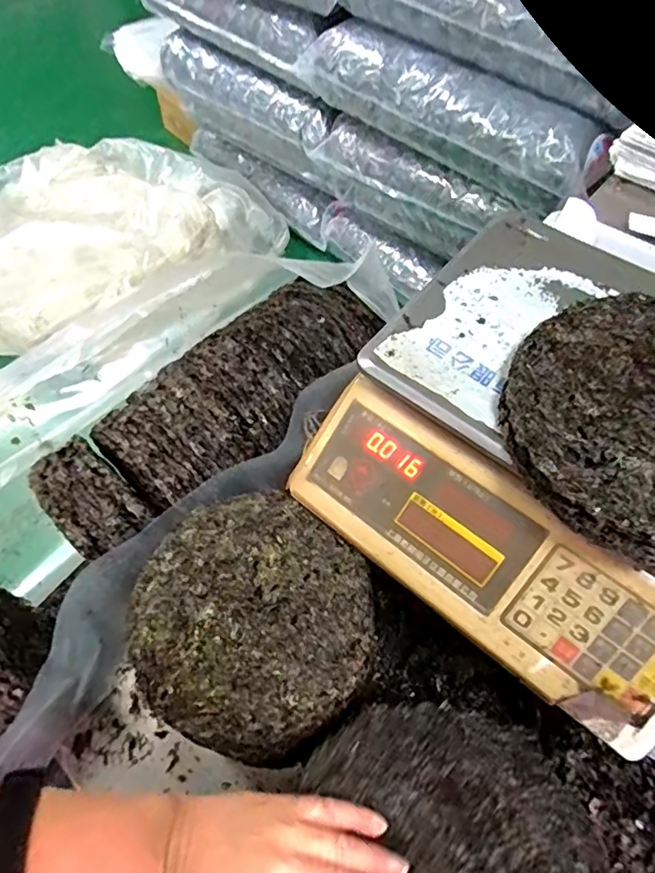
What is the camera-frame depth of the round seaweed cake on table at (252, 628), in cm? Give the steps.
Edge pixels: (255, 492), (255, 767)
Actual size parallel to the image plane ≈ 22.5 cm
Apparent size = 767 - 492 = 275 px
Focal length ≈ 540 px
Depth = focal length × actual size / apparent size = 540 × 22.5 / 275 = 44.2 cm
